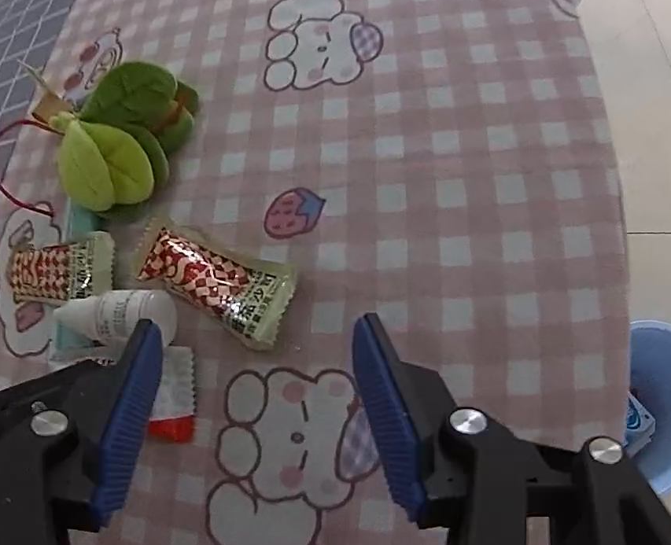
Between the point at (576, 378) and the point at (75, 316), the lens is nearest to the point at (576, 378).
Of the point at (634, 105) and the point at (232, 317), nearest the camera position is the point at (232, 317).
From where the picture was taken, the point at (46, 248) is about 216 mm away.
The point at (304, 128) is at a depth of 214 mm.
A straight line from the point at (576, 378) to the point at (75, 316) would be 199 mm long.
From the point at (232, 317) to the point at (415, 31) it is 162 mm.
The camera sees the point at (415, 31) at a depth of 218 mm.
